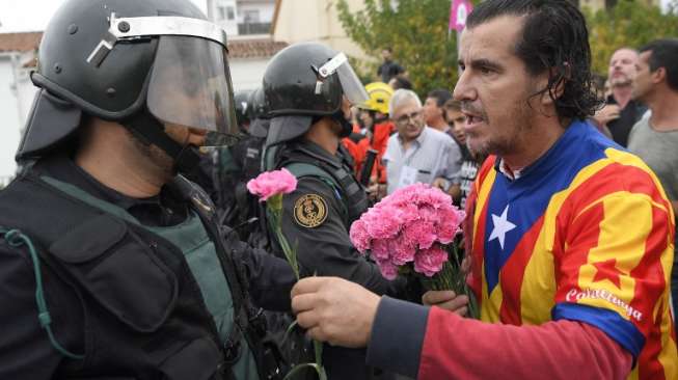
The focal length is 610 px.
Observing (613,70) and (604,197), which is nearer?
(604,197)

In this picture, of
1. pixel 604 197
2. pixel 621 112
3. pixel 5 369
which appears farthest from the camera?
pixel 621 112

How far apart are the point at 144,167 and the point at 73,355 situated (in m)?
0.62

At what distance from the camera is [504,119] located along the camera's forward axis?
6.18 ft

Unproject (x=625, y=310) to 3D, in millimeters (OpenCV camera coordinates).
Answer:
(693, 292, 1476)

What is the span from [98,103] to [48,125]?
0.48ft

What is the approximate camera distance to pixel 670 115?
13.6 ft

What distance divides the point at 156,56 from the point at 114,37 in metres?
0.12

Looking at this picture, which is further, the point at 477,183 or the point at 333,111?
the point at 333,111

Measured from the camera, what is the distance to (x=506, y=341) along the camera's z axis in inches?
57.2

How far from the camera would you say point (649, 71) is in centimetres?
427

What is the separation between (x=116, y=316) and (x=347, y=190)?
6.21ft

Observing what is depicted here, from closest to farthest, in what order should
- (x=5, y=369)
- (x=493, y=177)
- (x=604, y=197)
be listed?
1. (x=5, y=369)
2. (x=604, y=197)
3. (x=493, y=177)

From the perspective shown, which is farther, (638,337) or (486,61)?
(486,61)

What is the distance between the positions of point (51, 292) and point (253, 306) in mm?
832

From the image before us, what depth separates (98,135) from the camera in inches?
72.0

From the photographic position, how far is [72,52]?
1767mm

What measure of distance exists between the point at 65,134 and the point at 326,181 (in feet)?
5.28

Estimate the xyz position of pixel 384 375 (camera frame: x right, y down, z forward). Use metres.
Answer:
(0.23, 0.93, 3.07)

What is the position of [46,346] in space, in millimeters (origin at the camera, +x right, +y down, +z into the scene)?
(-680, 363, 1418)

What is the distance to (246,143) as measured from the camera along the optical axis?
6.80 meters

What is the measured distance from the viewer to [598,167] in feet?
5.79

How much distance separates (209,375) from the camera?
1.65 meters
